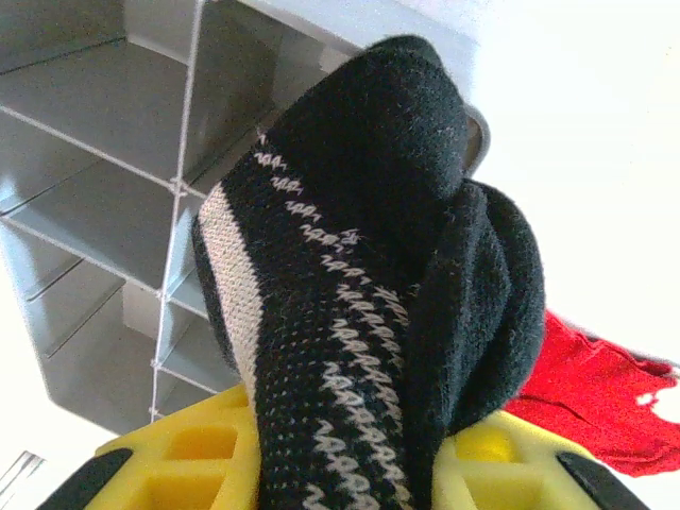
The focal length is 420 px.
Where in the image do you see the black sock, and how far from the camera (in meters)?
(361, 287), 0.069 meters

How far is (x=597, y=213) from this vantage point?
0.591ft

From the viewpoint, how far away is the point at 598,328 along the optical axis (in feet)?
0.718

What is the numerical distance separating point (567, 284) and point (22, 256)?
26.1cm

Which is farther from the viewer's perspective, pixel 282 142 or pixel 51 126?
pixel 51 126

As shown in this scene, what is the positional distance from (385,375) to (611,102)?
0.489ft

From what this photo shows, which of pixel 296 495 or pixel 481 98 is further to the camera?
pixel 481 98

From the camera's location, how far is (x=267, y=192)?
84mm

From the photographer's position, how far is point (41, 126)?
132 millimetres

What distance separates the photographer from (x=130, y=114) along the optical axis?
5.88 inches

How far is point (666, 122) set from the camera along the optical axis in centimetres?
15.2

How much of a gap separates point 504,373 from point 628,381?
0.210 meters

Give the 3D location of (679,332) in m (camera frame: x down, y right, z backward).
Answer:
(0.039, 0.171, -0.207)

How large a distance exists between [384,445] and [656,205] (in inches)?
6.87

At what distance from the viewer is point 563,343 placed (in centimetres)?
22.2

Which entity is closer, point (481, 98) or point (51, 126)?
point (51, 126)

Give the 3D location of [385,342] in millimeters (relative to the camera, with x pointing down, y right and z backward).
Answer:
(14, 7, -66)

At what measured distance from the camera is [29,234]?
18.5 cm
